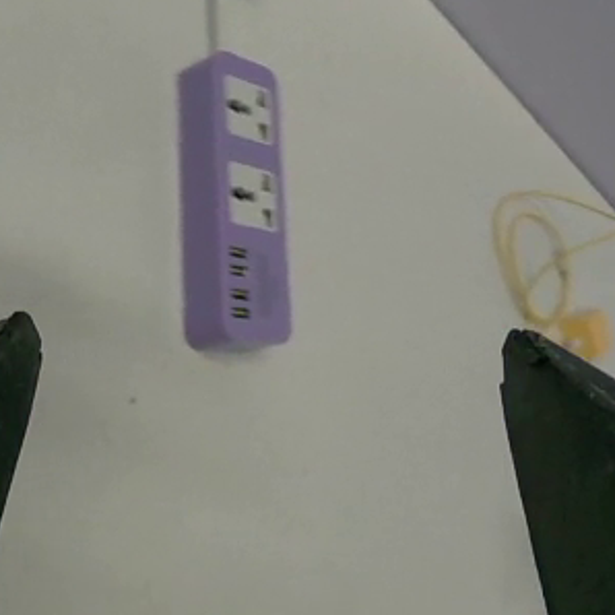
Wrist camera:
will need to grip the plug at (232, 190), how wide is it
Around 2.2 inches
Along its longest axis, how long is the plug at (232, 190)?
Around 6.3 inches
